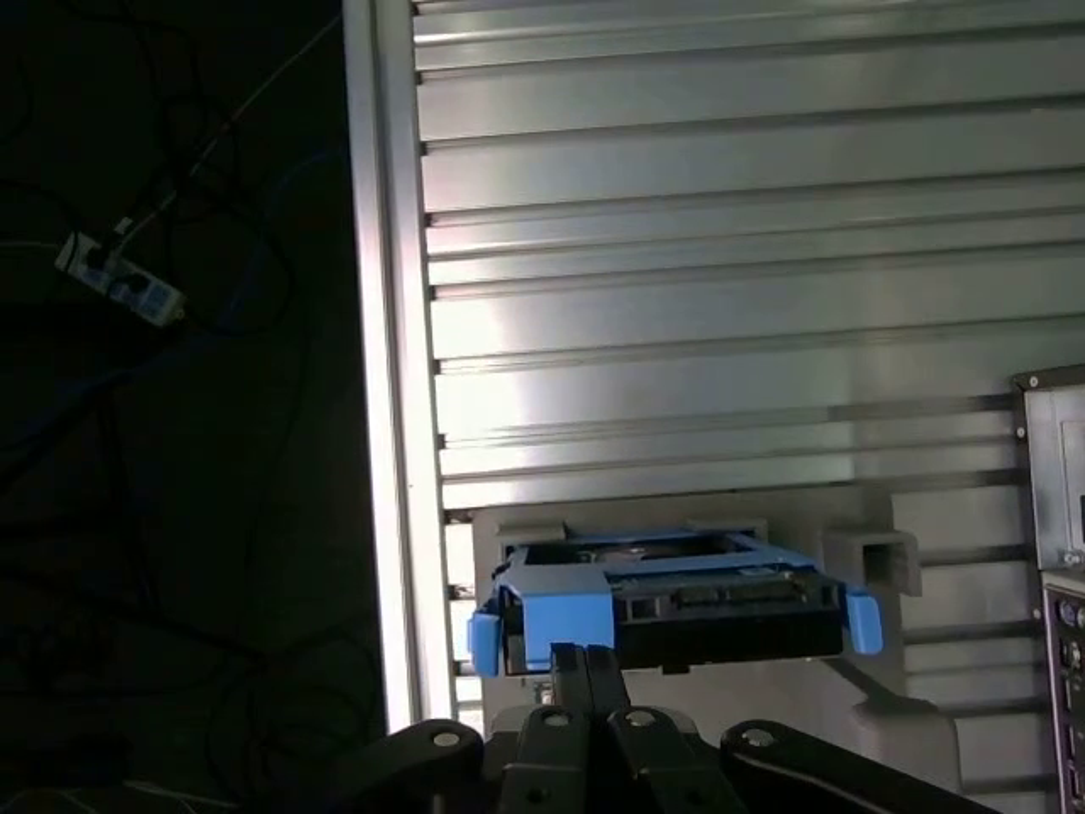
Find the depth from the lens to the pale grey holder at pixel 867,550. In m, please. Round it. 0.33 m.
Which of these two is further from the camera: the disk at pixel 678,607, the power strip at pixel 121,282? The power strip.
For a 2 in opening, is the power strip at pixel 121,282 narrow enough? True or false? False.
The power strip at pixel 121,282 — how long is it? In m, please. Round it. 0.25 m.
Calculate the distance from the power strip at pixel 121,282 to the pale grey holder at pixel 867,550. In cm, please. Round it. 130 cm.
